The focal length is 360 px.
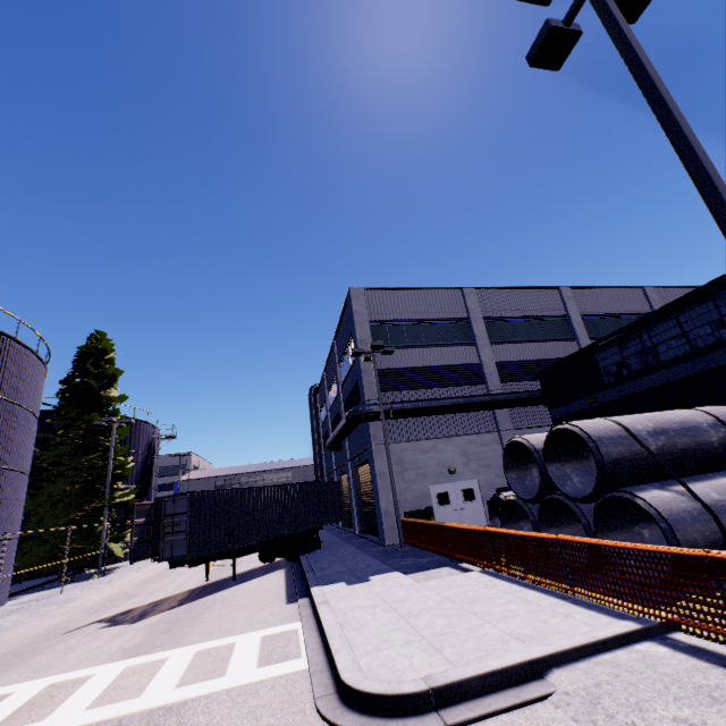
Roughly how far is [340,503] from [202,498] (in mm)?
10271

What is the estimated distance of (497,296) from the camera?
25.9m

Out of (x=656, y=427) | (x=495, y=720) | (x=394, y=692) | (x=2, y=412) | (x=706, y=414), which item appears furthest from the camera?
(x=2, y=412)

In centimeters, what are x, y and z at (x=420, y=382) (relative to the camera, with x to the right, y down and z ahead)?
(350, 121, 2219)

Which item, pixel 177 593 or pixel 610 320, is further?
pixel 610 320

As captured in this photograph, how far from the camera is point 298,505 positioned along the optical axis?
64.0 ft

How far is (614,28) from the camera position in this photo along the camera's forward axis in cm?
545

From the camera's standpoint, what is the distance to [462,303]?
25016mm

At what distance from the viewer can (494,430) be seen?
868 inches

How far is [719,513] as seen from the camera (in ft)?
24.9

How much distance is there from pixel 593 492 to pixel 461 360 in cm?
1491

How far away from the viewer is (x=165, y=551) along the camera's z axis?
532 inches

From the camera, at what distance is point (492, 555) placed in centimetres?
1026

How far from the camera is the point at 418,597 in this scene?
8.79 meters

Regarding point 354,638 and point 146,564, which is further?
point 146,564

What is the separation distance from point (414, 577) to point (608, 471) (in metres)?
6.48

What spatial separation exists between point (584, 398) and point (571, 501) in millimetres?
9795

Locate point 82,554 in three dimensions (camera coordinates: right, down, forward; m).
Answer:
(-19.00, 12.93, 24.56)

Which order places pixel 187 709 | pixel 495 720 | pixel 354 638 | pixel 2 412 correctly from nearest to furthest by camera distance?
pixel 495 720 < pixel 187 709 < pixel 354 638 < pixel 2 412

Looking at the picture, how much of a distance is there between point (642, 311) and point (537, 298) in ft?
30.4

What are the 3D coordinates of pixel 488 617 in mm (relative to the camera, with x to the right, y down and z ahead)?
(2382, 4840, 6898)

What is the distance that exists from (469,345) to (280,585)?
17.3m

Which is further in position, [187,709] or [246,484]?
[246,484]
